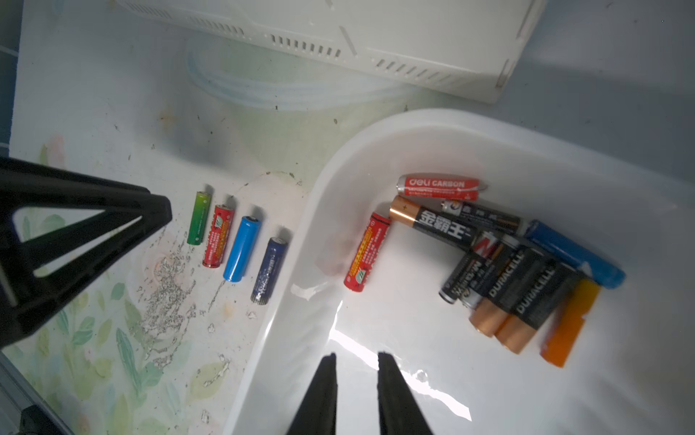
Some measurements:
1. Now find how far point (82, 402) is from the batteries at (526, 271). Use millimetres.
Roughly 475 mm.
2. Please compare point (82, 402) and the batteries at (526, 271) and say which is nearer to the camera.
It looks like the batteries at (526, 271) is nearer.
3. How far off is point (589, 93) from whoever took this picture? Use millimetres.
I'd estimate 122 mm.
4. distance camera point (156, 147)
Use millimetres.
About 236 mm from the camera.
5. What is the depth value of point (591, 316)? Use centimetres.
The camera is 12.1 cm from point (591, 316).
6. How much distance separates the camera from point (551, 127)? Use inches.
Point (551, 127) sits about 5.0 in away.
